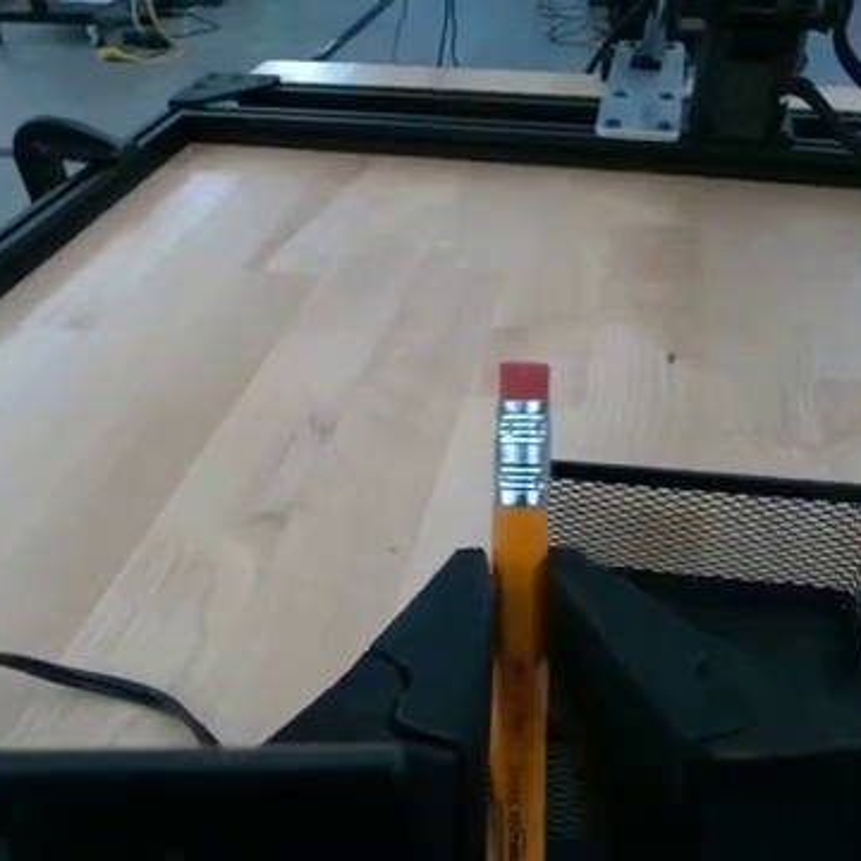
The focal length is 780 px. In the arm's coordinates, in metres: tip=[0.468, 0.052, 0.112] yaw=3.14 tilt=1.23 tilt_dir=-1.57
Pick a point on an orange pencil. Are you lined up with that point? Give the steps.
Orange pencil: pixel (522, 539)
Going straight down, the gripper lands at: (510, 574)
Offset right in the image ≈ 0.001 m
Offset up in the image ≈ -0.002 m
Image right, in the arm's axes = (cos(yaw), sin(yaw)) = (cos(3.14), sin(3.14)) = (-1.000, 0.002)
Image up, in the arm's axes = (-sin(yaw), cos(yaw)) = (-0.002, -1.000)
Move = offset right × image right + offset up × image up = 0.001 × (-1.000, 0.002) + (-0.002) × (-0.002, -1.000) = (-0.001, 0.002) m
Target = tip + move = (0.468, 0.052) + (-0.001, 0.002) = (0.467, 0.054) m
Distance to move = √((-0.001)² + 0.002²) = 0.002 m
Lined up (within 0.02 m)? 0.002 < 0.02, so yes
